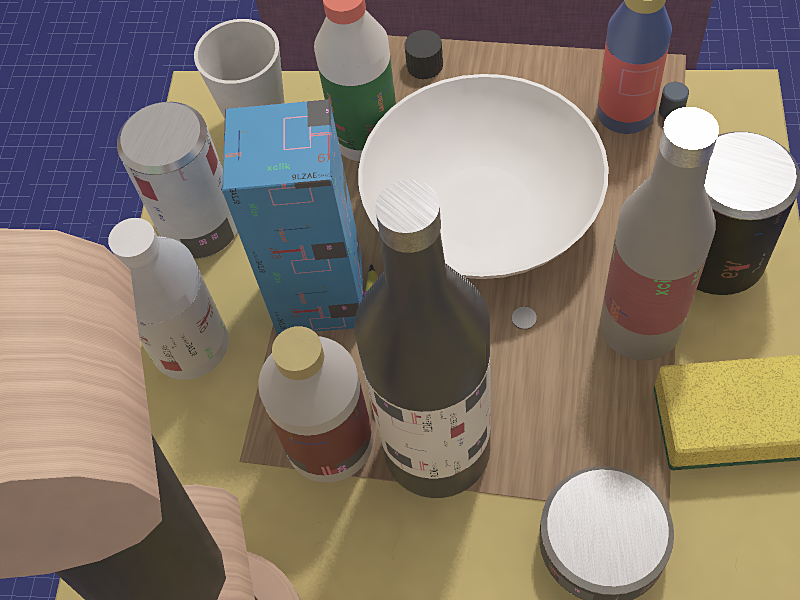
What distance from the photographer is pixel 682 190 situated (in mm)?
610

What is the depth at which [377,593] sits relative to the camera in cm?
70.2

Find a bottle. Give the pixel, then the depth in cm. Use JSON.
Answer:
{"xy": [425, 351], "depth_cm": 55.5}

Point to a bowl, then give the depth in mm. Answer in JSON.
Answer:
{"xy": [492, 169], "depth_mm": 861}

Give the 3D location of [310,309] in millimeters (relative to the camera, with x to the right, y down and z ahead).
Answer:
(-66, 7, 772)

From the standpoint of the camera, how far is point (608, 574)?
661 mm

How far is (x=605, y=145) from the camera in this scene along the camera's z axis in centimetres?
86.9

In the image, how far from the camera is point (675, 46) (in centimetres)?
131.6

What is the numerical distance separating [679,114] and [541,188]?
26.0cm

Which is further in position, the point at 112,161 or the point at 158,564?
the point at 112,161

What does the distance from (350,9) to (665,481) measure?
39.8 centimetres

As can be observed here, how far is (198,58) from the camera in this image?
2.724ft

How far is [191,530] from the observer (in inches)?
18.76

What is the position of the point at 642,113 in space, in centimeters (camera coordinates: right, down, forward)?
(19.7, -15.1, 85.3)

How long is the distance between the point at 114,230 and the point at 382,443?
0.734 feet

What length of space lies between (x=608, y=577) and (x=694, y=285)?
0.197 meters

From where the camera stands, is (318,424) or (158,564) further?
(318,424)

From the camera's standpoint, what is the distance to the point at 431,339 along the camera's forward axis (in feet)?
1.807

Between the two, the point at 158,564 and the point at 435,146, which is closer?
the point at 158,564
